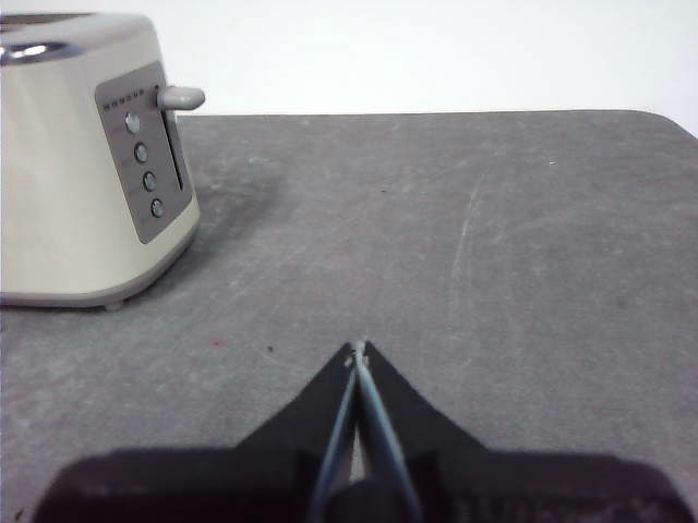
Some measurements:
Input: Distance of point column 83, row 463 from the lens (centimetres)? Roughly is fine. Reply in plain English.
Output: From the viewpoint of this photo, point column 83, row 463 is 6 centimetres away.
Input: Give the depth of point column 252, row 58 relative to the camera. Answer in centimetres. Roughly is fine. Reply in plain English.
Output: Point column 252, row 58 lies at roughly 74 centimetres from the camera.
Input: depth of point column 371, row 432
Answer in centimetres. Roughly is fine. Reply in plain English.
Output: From where the picture was taken, point column 371, row 432 is about 10 centimetres away.
Input: i need the depth for point column 172, row 234
Answer in centimetres. Roughly is fine. Reply in plain English.
Output: The depth at point column 172, row 234 is 38 centimetres.
Input: How far apart are point column 392, row 67 and point column 314, row 280 in real space, point to point (centimetres)? Roughly is fine. Reply in plain English.
Output: Going straight from point column 392, row 67 to point column 314, row 280 covers 46 centimetres.
